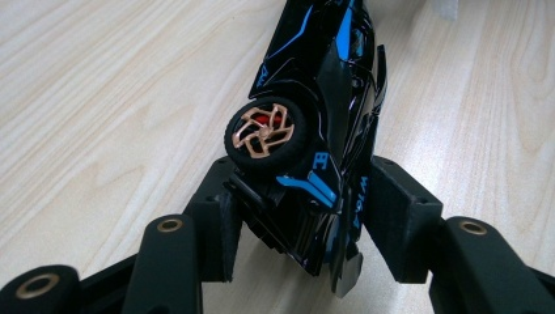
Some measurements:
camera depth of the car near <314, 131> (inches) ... 3
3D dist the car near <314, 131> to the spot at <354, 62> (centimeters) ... 2
